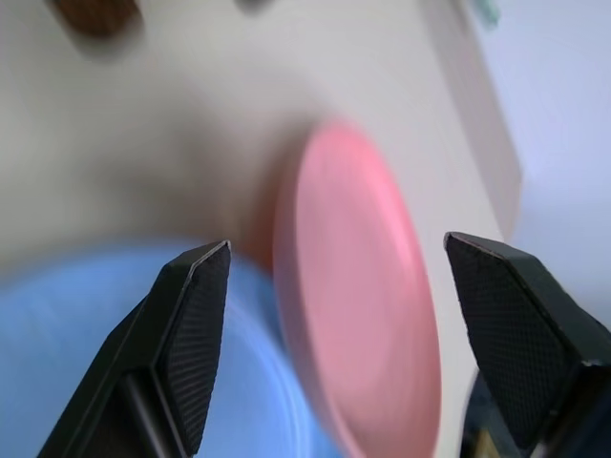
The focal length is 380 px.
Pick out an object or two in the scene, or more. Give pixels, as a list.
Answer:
- pink plate [368, 296]

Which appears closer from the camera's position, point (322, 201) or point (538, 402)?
point (538, 402)

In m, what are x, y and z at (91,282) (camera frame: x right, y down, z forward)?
(-0.069, 0.018, 0.123)

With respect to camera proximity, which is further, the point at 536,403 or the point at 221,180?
the point at 221,180

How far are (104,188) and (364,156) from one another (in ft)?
0.53

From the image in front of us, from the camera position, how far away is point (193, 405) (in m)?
0.07

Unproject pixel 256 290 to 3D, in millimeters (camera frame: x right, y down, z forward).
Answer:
(-20, 28, 168)

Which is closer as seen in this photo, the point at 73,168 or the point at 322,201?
the point at 73,168

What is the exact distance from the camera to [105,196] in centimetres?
14.9

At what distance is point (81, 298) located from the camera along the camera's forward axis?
0.396 feet

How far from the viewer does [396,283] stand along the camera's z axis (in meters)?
0.28

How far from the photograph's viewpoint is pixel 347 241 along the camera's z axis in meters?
0.24

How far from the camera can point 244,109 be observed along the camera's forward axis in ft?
0.69

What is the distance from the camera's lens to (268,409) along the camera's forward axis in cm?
18.4

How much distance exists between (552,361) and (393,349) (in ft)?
0.69

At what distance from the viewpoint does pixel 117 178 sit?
6.05 inches

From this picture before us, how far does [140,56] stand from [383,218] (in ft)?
0.62

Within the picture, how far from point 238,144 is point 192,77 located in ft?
0.13
